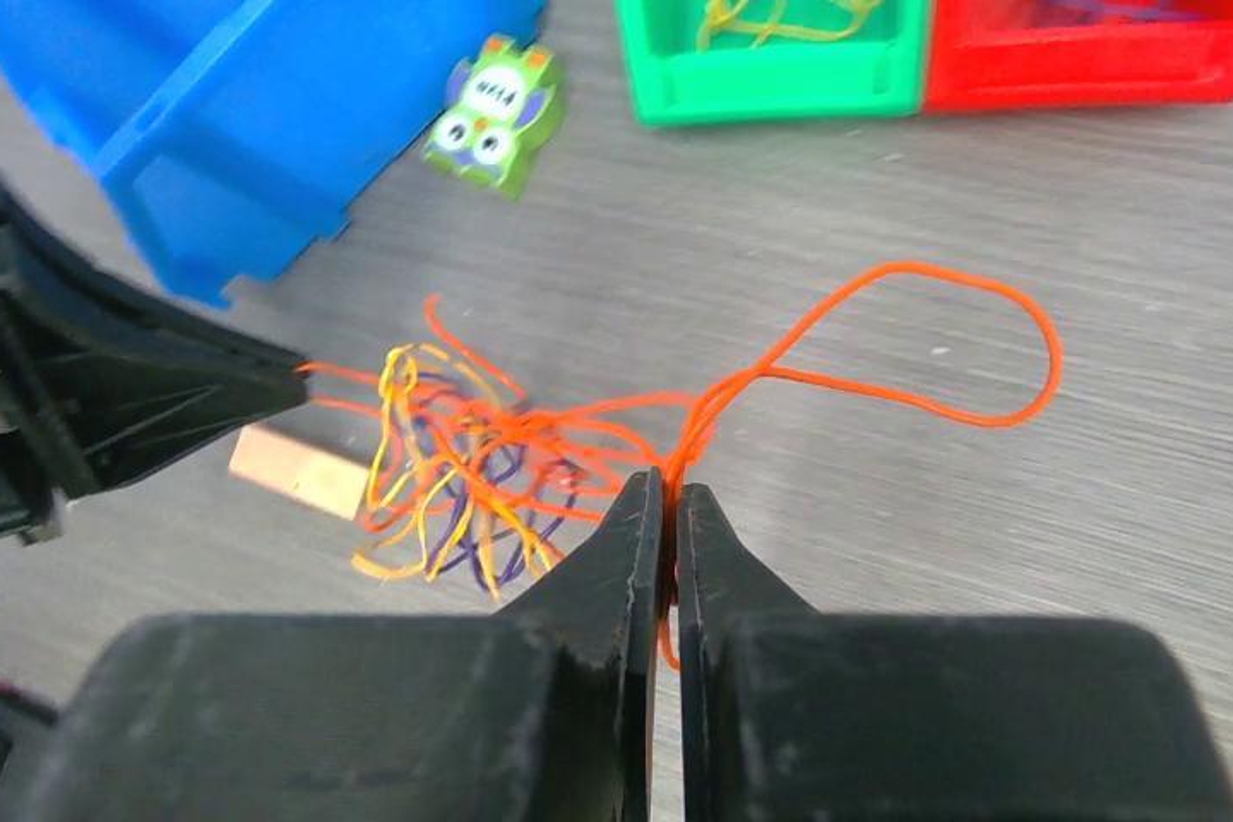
Looking at the owl toy, how wide is it (centimeters)? Round it. 5 cm.
How far does the camera sit from the red bin at <1024, 52> (centimeters)? Round it. 28 cm.
How far is the blue bin at <233, 107> to the red bin at <1024, 52> (centimeters)? Round it. 31 cm.
